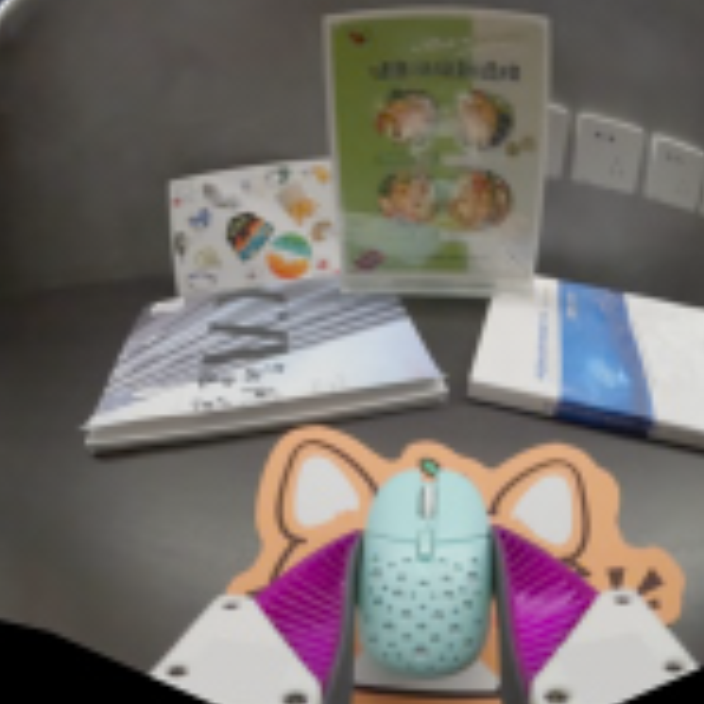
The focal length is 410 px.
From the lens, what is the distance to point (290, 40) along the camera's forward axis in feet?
1.21

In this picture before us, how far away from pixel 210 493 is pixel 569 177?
48.5 centimetres

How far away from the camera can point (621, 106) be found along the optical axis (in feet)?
1.12

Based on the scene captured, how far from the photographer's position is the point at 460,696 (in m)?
0.14

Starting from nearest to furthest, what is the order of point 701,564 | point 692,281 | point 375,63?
point 701,564 < point 375,63 < point 692,281

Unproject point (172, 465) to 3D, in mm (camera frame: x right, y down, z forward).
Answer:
(-136, 81, 279)

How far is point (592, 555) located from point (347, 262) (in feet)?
1.20

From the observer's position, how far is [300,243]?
0.48m

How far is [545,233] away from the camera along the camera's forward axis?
1.491 feet

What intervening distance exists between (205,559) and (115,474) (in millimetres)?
113

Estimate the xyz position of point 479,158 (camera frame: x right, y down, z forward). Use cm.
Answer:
(11.7, -19.1, 35.7)

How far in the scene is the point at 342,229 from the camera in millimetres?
428

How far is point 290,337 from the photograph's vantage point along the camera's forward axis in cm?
38.4

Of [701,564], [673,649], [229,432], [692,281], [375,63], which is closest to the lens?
[673,649]

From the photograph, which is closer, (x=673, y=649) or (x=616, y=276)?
(x=673, y=649)

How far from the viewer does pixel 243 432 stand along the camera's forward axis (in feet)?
0.99

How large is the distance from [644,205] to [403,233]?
0.32 m

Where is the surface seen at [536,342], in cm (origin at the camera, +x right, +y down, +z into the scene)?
(16.3, -1.0, 34.4)

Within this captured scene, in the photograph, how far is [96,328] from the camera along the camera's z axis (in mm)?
461

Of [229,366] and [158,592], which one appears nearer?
[158,592]

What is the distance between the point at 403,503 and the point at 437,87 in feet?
1.18

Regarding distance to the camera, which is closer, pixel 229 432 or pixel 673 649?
pixel 673 649

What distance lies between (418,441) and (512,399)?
8.4cm
